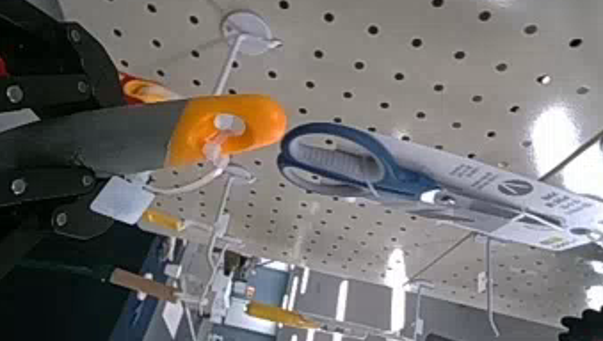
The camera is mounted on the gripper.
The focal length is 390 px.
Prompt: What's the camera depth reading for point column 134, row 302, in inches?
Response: 64.1 inches

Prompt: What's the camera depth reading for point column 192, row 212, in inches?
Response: 19.4 inches

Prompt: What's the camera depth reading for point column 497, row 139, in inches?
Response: 11.6 inches

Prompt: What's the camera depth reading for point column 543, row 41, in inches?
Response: 8.8 inches

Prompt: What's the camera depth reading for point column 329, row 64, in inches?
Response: 10.5 inches

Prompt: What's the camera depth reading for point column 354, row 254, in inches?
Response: 20.3 inches

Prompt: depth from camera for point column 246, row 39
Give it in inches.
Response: 10.2 inches

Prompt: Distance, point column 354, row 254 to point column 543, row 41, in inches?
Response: 14.0 inches

